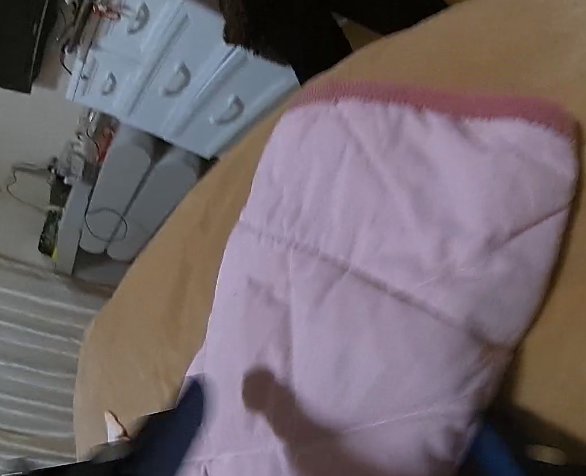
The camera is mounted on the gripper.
viewer distance to the sleeve @ <388, 287> (cm): 9.4
straight-line distance pixel <443, 300> to the sleeve @ <388, 287> (cm): 1.7
pixel <362, 46> → pixel <49, 261> length (cm): 268.1
lens-to-pixel <362, 46> distance (cm): 63.9
camera depth of pixel <159, 107> (cm): 102.5
estimated depth of pixel <91, 206> (cm): 147.5
farther from camera (pixel <132, 21> vs pixel <443, 300>): pixel <132, 21>
